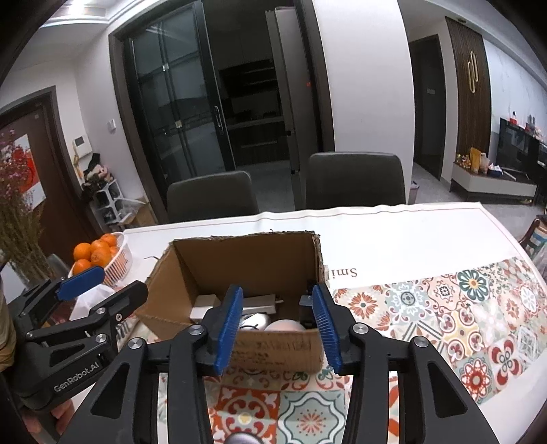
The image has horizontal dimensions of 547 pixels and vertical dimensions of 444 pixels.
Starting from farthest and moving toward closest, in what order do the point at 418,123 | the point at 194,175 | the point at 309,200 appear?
the point at 418,123
the point at 194,175
the point at 309,200

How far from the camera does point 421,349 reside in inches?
2.40

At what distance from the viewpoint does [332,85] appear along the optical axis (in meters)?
1.002

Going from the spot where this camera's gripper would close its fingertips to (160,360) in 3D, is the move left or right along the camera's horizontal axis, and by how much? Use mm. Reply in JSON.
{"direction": "left", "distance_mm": 48}

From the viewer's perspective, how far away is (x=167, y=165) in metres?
1.530

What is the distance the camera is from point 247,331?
0.175 m

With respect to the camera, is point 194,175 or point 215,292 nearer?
point 215,292

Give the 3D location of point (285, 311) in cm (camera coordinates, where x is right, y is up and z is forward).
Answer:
(1.5, -12.9, 34.1)

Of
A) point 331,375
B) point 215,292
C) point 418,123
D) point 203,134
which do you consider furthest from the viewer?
point 418,123

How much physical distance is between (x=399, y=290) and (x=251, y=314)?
27.6cm

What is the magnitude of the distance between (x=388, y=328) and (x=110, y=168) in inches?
86.18

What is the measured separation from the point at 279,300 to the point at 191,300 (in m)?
0.161

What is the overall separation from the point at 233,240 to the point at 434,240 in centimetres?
47.5

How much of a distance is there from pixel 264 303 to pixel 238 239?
12.0 centimetres

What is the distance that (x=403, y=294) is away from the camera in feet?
1.089

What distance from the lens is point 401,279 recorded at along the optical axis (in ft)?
1.186

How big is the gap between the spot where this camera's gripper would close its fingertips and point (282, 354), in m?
0.119

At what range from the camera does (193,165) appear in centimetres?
152.9

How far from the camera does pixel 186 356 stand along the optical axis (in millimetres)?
64

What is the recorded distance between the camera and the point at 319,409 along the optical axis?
8.23 inches

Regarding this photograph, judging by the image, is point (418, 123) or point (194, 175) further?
point (418, 123)

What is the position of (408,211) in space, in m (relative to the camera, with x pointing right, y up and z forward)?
(0.389, 0.069, 0.535)

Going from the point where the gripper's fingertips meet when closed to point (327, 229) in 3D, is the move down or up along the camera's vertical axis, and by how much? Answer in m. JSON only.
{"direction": "up", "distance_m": 0.051}

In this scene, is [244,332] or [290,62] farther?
[290,62]

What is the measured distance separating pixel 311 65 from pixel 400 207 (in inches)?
43.17

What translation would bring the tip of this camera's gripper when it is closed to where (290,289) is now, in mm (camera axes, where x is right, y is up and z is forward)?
(22, -56, 222)

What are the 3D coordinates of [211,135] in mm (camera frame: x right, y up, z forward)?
(-481, 732, 1368)
